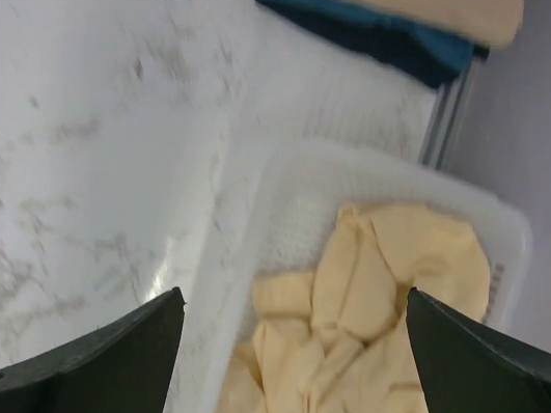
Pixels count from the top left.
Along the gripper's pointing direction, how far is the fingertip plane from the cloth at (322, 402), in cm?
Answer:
Something like 4.8 cm.
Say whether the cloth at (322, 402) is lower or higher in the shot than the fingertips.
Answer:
The cloth at (322, 402) is lower in the shot.
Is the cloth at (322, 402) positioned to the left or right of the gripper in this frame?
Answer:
Right, as far as I can tell.
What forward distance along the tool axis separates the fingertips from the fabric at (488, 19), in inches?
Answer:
10.9 in forward.
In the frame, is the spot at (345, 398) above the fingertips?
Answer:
No.
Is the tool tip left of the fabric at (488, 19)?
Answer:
Yes.
